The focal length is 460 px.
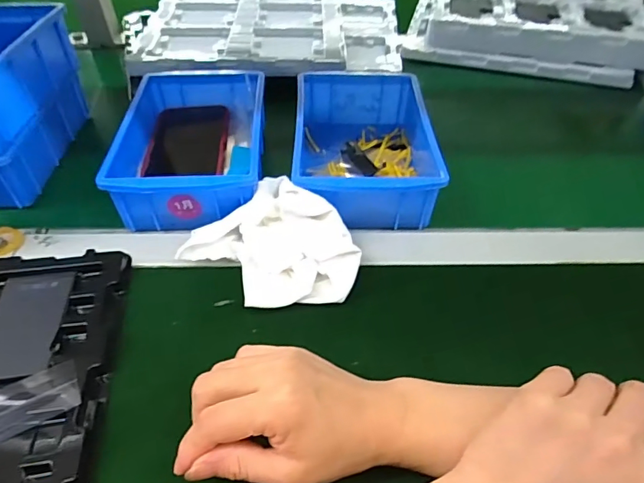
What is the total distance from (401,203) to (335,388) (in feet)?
0.644

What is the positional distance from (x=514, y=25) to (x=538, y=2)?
0.167 metres

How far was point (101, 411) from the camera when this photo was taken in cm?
30.8

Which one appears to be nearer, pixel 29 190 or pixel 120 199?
pixel 120 199

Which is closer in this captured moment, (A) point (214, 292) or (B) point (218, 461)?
(B) point (218, 461)

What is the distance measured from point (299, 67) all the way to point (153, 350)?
0.403 metres

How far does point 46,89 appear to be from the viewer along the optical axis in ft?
1.540

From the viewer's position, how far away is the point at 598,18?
0.716 metres

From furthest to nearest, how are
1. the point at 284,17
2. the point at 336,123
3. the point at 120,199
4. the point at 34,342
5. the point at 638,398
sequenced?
1. the point at 284,17
2. the point at 336,123
3. the point at 120,199
4. the point at 34,342
5. the point at 638,398

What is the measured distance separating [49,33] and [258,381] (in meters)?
0.430

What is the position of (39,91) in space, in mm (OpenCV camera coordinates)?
(-280, -149, 456)

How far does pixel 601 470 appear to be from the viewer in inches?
8.13

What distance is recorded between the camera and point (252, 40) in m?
0.634

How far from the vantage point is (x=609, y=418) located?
22.7 centimetres

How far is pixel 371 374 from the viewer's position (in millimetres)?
331

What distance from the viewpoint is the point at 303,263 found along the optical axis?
0.377 metres

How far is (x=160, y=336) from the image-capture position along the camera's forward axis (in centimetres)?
35.1

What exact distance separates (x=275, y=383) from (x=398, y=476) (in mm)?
97

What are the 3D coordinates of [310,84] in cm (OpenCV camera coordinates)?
(-1.3, -18.1, 53.1)

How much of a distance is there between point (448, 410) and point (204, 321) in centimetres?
19.4

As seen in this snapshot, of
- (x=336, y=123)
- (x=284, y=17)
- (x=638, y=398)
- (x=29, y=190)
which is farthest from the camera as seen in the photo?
(x=284, y=17)

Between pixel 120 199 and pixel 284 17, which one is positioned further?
pixel 284 17

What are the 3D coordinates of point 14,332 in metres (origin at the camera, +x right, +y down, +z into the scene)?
(-0.230, 0.068, 0.344)
